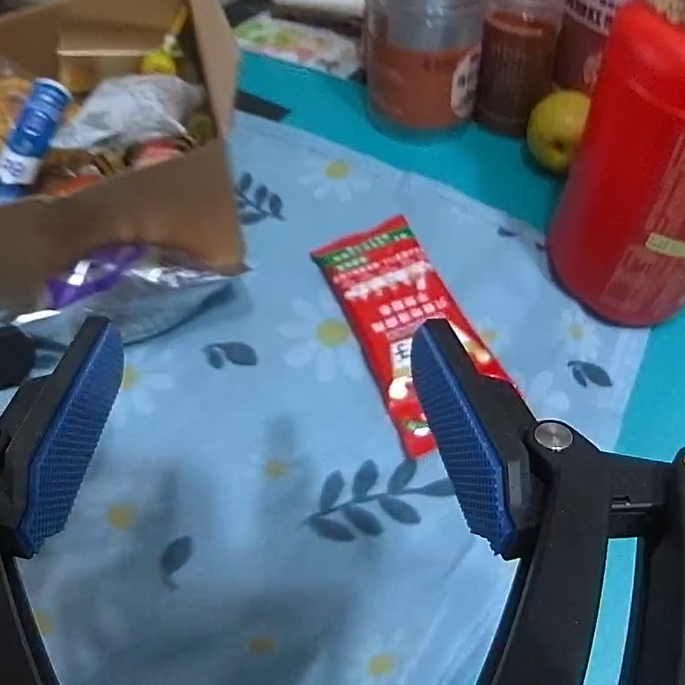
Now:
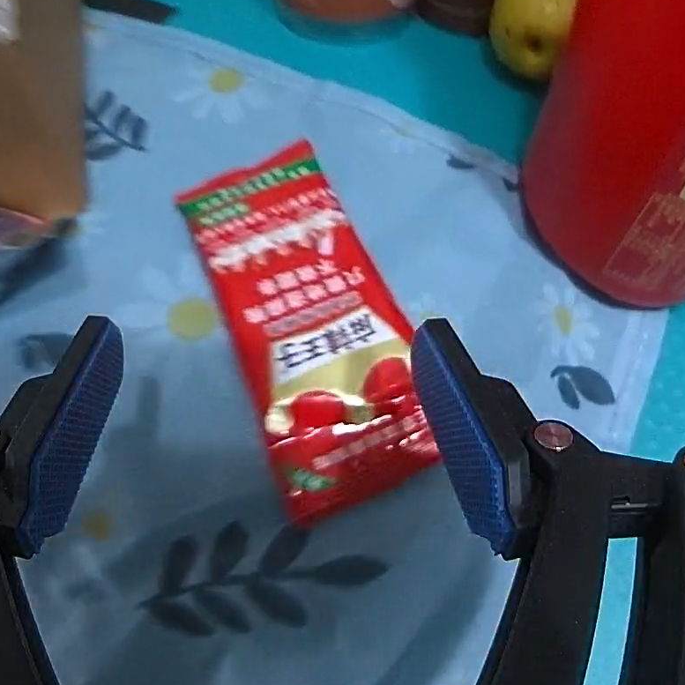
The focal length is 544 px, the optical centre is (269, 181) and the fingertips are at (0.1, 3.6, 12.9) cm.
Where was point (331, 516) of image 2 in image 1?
[434, 451]
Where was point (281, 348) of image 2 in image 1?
[397, 347]
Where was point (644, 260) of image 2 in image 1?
[627, 289]
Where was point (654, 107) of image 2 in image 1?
[627, 192]
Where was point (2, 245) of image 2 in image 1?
[215, 275]
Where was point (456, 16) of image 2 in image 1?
[502, 123]
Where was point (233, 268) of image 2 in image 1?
[360, 298]
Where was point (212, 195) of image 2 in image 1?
[341, 251]
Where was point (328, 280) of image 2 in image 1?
[424, 305]
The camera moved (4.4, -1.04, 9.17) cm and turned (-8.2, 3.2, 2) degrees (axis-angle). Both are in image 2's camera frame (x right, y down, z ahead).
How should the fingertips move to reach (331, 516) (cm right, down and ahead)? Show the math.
Same point in image 1: (434, 451)
Lens distortion: large, but it mostly cancels out here
With the camera's turn undone = (434, 451) rotated by (8.2, -3.2, -2) degrees = (400, 352)
Shift in y = 352 − 516 = -164 px
Pixels from centre = 352 − 181 = 171 px
Depth = (focal length × move down − pixels from centre × move ahead) / shift = (544 × (-1.04) − 171 × 9.17) / (-164) = (-565.76 − 1568.07) / (-164) = -2133.83 / (-164) = 13.0 cm
Right of the camera ≈ 1.8 cm
Down from the camera ≈ 9.3 cm
From the fingertips = (right, down, depth) − fingertips = (1.8, 9.3, 13.0) − (0.1, 3.6, 12.9) = (1.7, 5.7, 0.1) cm
If I closed now, would that point be between the fingertips? no
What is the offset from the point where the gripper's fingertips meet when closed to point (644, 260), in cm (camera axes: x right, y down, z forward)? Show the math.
Same point in image 1: (627, 289)
Lens distortion: too large to triangulate
Depth ≈ 14.1 cm
Right of the camera ≈ 11.9 cm
Down from the camera ≈ 2.5 cm
From the fingertips = (right, down, depth) − fingertips = (11.9, 2.5, 14.1) − (0.1, 3.6, 12.9) = (11.8, -1.1, 1.2) cm
If I closed now, would that point be between the fingertips? no
